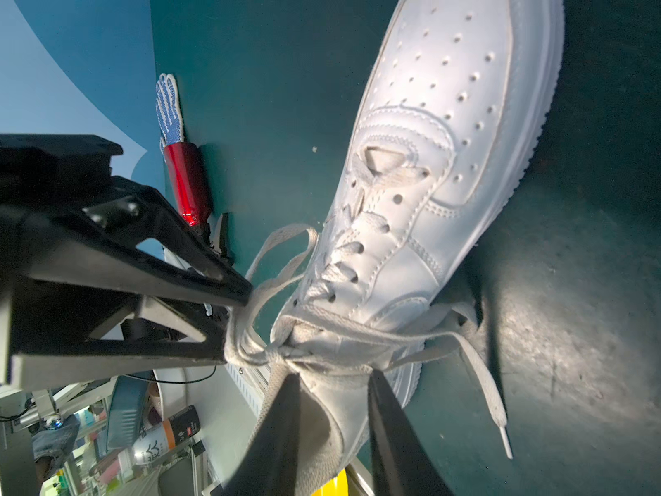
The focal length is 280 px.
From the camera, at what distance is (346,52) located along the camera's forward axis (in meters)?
0.20

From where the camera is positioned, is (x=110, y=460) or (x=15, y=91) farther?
(x=110, y=460)

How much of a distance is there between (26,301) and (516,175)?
0.20 m

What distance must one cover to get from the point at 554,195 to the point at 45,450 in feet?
4.93

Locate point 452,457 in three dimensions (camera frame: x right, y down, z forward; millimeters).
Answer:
(87, 138, 209)

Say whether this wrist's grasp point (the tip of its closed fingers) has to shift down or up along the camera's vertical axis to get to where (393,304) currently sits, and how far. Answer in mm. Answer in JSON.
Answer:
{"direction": "up", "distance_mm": 21}

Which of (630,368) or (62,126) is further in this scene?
(62,126)

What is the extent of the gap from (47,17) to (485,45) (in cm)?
70.8

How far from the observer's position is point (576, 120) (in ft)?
0.40

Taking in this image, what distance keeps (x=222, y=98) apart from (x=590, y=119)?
369mm

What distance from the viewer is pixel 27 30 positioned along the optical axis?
0.44 m

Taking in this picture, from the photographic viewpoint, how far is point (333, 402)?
0.445 ft

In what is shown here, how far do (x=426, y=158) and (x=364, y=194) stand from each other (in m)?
0.03

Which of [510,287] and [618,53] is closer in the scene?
[618,53]

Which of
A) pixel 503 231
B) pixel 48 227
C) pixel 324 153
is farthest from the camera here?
pixel 324 153

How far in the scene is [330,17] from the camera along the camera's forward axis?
0.20 metres

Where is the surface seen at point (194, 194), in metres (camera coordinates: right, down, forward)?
(-0.208, -0.078, 0.417)

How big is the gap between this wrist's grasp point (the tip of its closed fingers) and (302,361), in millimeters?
29

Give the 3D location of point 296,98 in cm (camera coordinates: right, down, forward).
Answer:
(-3.2, -13.1, 25.0)

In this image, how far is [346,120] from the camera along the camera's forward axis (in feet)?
0.70

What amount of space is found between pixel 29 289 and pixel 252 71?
0.897 feet

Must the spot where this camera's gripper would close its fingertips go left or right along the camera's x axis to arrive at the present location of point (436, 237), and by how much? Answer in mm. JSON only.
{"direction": "right", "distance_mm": 47}

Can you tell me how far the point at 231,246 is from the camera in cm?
41.6

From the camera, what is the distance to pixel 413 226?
0.379ft

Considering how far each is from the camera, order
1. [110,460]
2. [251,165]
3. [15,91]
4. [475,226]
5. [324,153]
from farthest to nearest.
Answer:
[110,460] → [15,91] → [251,165] → [324,153] → [475,226]

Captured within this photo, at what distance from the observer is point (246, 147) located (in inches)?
13.03

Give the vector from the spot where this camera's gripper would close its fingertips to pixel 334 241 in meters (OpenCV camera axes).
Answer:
(0.003, -0.047, 0.036)
